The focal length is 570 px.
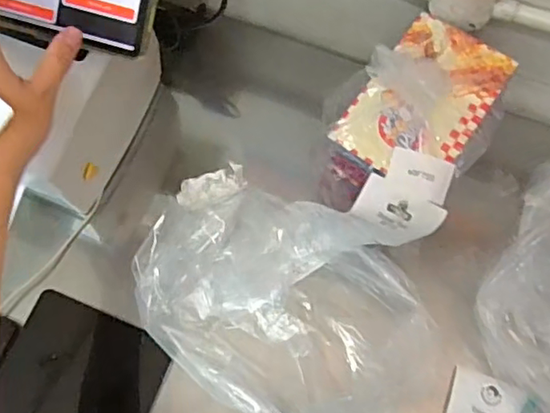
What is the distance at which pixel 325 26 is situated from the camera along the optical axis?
735mm

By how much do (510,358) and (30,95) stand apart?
1.677ft

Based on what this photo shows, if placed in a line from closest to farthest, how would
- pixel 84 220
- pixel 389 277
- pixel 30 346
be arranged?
pixel 389 277 → pixel 84 220 → pixel 30 346

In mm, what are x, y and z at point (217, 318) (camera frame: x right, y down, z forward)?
(-63, 119, 644)

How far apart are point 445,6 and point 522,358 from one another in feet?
1.209

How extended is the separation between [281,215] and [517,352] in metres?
0.281

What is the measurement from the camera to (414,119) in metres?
0.543

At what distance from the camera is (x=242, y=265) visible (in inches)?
24.04

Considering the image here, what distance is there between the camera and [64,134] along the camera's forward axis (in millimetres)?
551

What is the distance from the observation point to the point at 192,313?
64.5cm

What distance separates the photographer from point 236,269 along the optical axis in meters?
0.616

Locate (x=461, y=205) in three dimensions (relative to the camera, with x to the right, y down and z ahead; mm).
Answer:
(228, -4, 715)

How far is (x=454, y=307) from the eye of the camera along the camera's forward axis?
65.3cm

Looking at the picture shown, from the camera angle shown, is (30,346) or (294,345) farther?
(30,346)

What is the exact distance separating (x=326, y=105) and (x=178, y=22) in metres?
0.269

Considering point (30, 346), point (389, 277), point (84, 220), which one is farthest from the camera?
point (30, 346)

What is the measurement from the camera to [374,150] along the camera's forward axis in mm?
538

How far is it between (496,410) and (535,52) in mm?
376

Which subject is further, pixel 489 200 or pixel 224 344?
pixel 489 200

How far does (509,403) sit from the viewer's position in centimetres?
61.9

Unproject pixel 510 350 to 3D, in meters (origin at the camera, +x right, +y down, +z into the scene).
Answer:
(0.238, 0.142, 0.613)

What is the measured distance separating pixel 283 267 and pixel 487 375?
9.34 inches

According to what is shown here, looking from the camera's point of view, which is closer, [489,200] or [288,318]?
[288,318]
